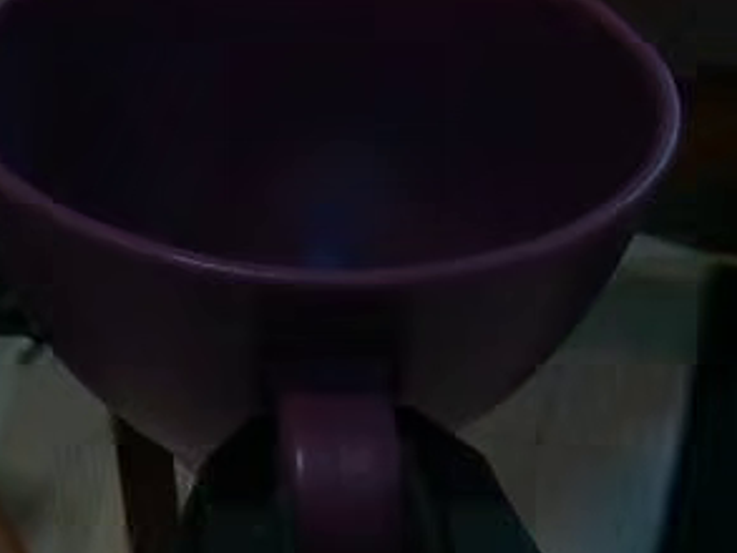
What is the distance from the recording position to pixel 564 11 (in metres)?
0.135

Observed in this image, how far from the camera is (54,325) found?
0.362 ft

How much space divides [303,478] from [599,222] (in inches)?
1.58

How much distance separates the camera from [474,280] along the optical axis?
0.099 m

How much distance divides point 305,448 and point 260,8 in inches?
3.39

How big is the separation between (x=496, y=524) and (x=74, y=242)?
0.047 metres

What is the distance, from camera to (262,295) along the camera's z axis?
0.095m

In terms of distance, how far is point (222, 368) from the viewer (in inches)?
4.00

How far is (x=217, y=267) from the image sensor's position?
9.3 centimetres

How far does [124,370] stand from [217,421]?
12 mm

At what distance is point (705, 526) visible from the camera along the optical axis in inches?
45.00

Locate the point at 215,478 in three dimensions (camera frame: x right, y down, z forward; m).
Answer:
(-0.013, 0.018, 0.088)

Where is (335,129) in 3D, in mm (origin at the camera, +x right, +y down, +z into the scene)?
(-6, -24, 168)

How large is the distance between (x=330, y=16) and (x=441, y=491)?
0.089 m

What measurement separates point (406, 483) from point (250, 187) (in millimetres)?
94

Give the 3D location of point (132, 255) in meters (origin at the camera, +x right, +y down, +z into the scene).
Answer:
(-0.022, -0.002, 0.094)

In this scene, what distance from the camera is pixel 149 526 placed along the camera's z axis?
894mm

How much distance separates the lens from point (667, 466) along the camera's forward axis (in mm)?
1226
